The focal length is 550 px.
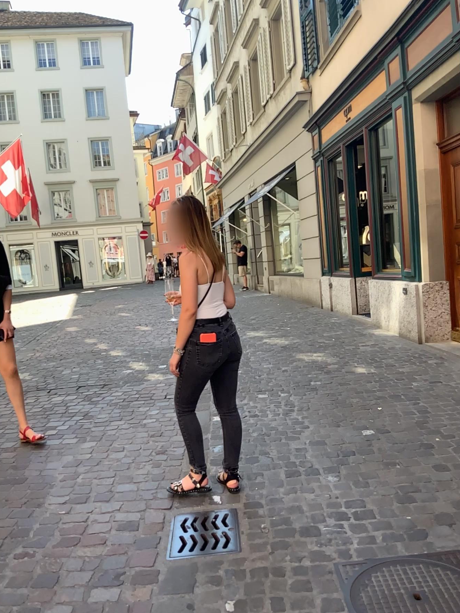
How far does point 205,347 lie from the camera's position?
109 inches

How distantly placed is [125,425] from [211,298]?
1.77 metres

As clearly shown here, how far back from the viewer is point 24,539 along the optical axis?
8.43 feet

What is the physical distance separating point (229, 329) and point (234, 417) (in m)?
0.48

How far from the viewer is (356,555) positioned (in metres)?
2.26

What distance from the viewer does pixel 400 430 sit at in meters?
3.58

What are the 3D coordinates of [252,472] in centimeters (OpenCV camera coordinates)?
(13, 95, 316)

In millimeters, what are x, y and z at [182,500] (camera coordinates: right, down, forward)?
(-245, 1000, 2855)

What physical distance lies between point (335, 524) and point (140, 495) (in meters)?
1.05

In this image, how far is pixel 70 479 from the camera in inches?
127

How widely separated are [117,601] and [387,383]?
316 cm

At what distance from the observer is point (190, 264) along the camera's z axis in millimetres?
2824

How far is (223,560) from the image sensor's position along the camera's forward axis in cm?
231

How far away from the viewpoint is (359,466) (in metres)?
3.09

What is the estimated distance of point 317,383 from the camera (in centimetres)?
490

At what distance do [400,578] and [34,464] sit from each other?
235cm

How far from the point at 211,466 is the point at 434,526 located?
1297mm

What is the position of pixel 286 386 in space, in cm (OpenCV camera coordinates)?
(50, 71, 490)

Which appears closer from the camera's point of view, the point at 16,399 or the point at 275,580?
the point at 275,580
